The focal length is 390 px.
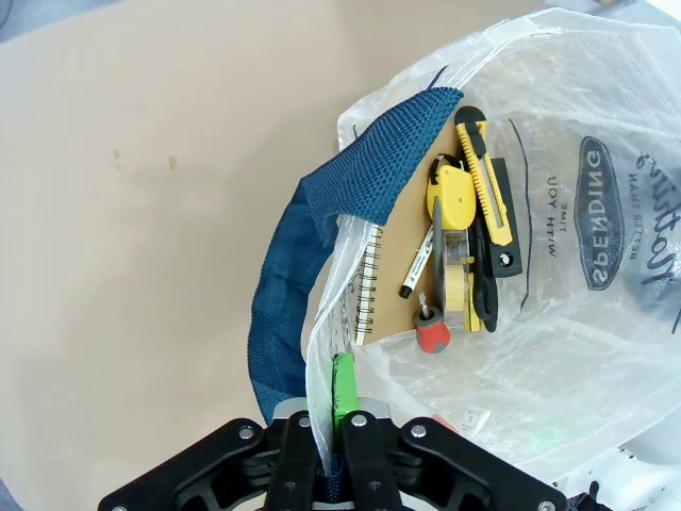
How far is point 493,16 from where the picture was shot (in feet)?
1.232

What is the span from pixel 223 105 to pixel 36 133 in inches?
8.00

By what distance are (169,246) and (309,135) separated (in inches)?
6.63

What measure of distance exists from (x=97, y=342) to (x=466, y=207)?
38.0 centimetres

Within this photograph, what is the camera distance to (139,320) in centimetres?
34.0

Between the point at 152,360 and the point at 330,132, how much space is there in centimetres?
28.7

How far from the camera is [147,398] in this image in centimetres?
35.2

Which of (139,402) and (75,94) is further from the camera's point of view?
(139,402)

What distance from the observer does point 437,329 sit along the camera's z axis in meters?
0.345

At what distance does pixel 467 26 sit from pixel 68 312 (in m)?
0.535

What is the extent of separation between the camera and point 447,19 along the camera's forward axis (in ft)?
1.197

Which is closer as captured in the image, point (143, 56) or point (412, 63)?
point (143, 56)

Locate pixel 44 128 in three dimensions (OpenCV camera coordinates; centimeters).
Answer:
(-29.7, -13.3, 28.8)

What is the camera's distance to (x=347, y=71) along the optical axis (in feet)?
1.153

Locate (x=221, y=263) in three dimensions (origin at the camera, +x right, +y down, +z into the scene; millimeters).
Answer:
(-112, 2, 352)

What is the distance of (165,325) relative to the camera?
1.139 feet

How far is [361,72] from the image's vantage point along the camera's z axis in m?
0.355

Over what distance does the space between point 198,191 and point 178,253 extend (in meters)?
0.062

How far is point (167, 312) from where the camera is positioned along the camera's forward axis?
1.135ft

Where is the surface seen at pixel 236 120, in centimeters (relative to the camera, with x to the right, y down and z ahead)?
(-9.7, -13.1, 33.6)
